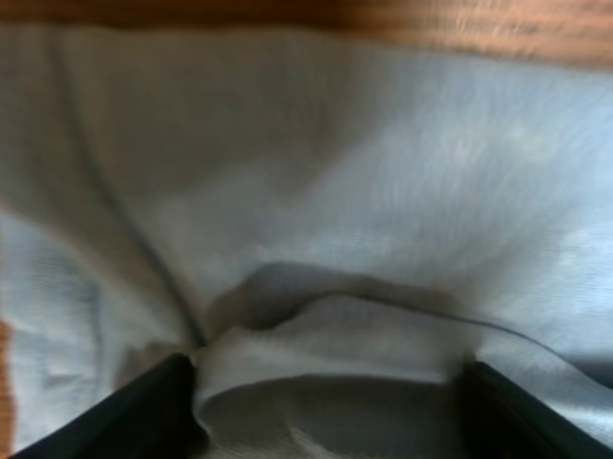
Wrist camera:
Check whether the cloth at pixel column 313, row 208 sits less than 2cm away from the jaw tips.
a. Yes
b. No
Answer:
b
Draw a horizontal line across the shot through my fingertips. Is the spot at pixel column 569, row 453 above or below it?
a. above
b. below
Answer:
b
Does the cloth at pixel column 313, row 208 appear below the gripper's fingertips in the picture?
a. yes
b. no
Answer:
b
